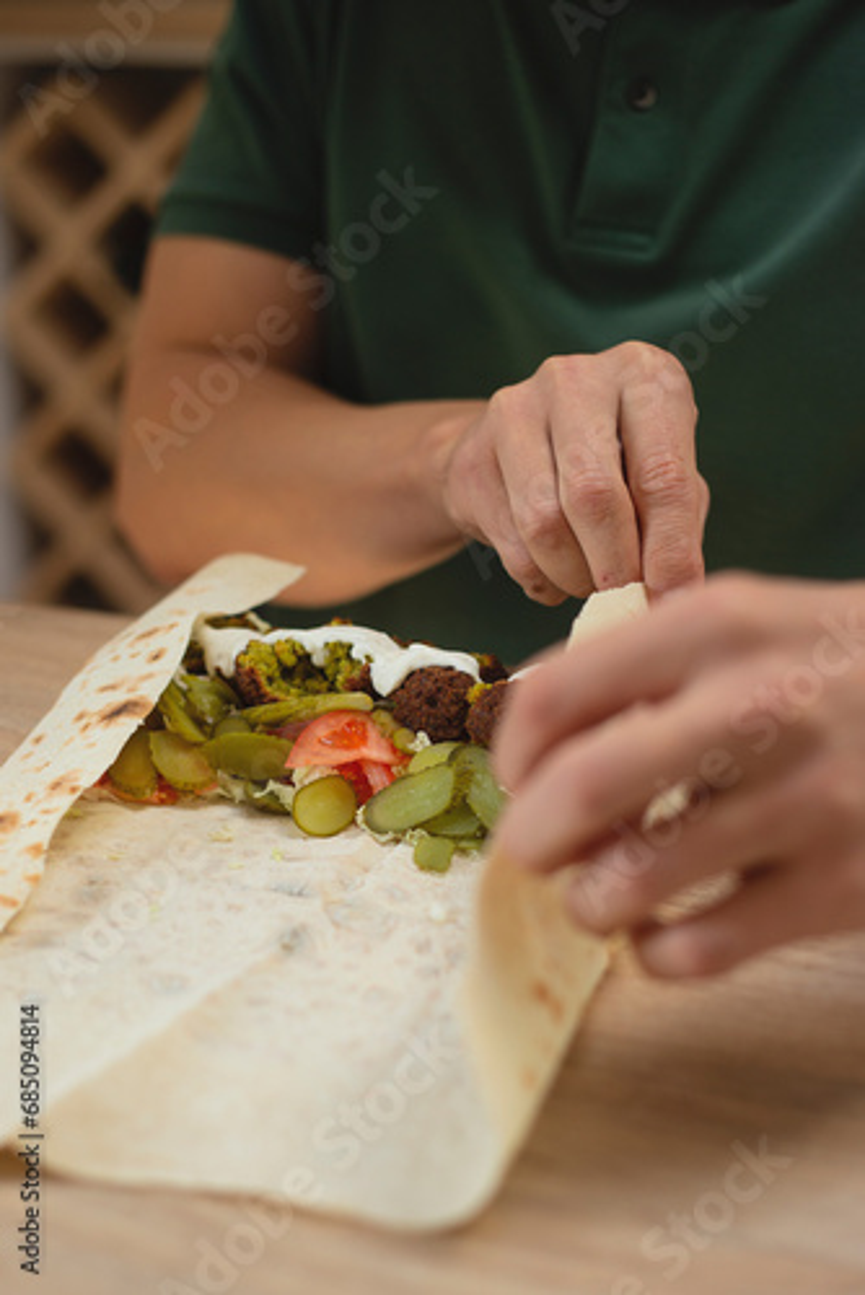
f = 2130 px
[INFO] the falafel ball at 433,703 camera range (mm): 833
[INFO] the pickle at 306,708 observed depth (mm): 849
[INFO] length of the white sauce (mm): 116
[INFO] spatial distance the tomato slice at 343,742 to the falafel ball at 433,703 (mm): 39
